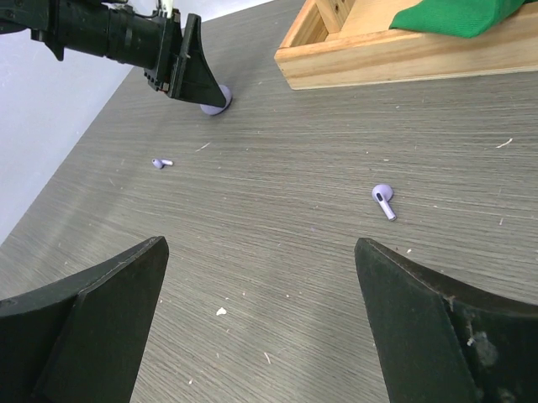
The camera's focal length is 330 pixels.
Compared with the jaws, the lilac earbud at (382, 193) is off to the right.
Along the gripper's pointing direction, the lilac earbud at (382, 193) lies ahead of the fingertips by 0.098 m.
